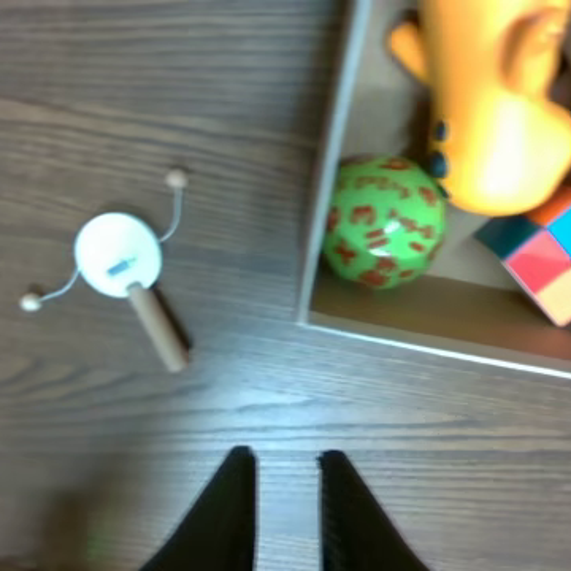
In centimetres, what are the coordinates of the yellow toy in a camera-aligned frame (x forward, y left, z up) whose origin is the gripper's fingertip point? 11.0, -7.5, 12.8
